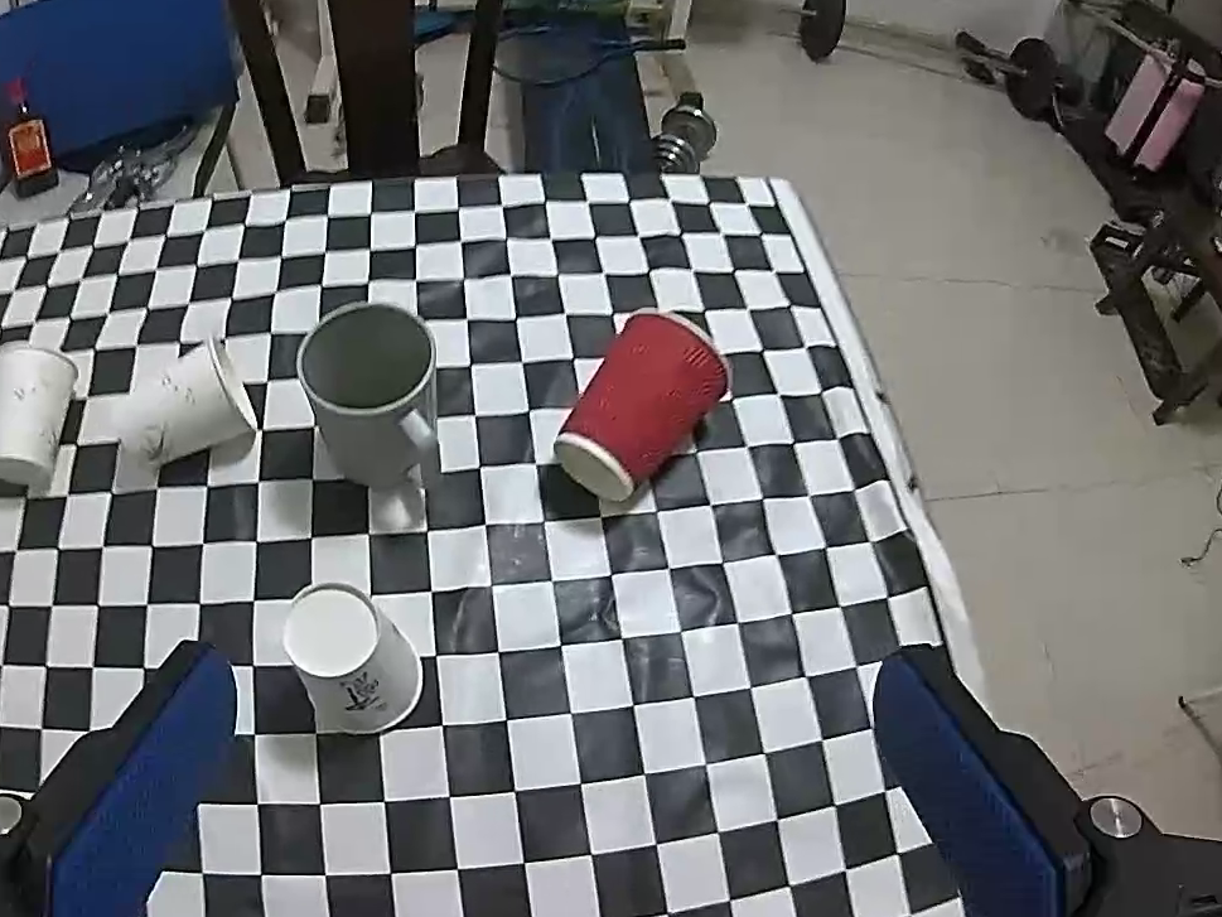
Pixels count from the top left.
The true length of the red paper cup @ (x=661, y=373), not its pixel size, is 131 millimetres.
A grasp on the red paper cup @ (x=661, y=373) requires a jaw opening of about 75 millimetres.
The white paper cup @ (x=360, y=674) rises 90 millimetres from the table.
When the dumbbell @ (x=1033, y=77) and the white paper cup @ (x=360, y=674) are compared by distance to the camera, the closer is the white paper cup.
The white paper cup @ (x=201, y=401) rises 70 millimetres from the table.
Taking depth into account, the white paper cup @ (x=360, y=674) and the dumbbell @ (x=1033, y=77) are 2943 millimetres apart.
